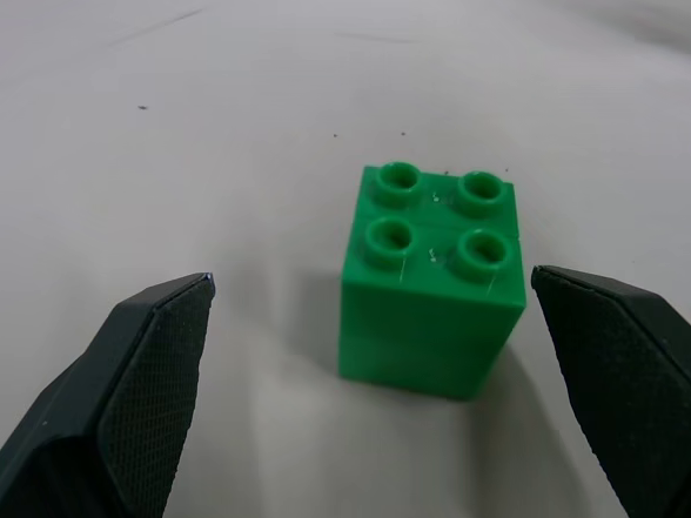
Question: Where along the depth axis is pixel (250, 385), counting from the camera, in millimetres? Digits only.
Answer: 117

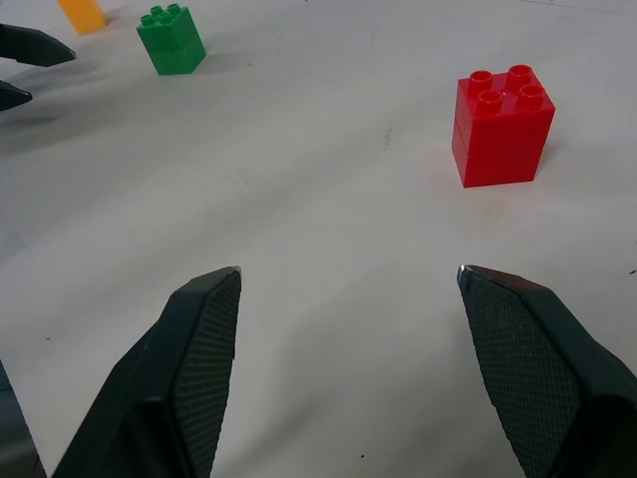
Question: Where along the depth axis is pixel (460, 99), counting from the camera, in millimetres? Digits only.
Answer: 168

